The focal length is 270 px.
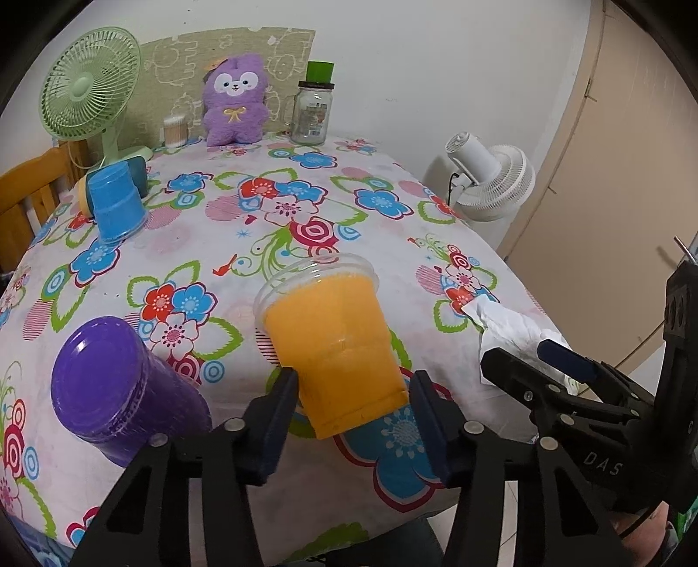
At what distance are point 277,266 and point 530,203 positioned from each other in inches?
49.57

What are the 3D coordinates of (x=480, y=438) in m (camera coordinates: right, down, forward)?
(0.039, 0.041, 0.067)

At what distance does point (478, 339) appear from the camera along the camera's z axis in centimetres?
21.6

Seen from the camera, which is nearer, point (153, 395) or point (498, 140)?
point (153, 395)

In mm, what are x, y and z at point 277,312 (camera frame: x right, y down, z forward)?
(-36, 4, 126)

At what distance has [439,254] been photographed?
28.7 centimetres

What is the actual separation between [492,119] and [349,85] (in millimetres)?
531

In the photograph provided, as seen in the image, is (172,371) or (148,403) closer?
(148,403)

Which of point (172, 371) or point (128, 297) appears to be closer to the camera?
point (172, 371)

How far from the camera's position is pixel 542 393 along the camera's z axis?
96mm

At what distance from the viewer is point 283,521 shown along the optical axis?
10.5 cm

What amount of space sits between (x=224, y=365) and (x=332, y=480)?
9.9 centimetres

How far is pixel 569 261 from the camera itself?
2.775 feet

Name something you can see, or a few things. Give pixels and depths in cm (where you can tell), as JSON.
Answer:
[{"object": "crumpled white tissue", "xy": [506, 323], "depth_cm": 23.0}, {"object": "clear glass jar", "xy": [312, 114]}]

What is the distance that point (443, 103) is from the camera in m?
0.605

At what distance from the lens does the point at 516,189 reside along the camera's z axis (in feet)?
1.873

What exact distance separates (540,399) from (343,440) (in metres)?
0.110

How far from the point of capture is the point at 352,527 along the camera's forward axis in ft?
0.357
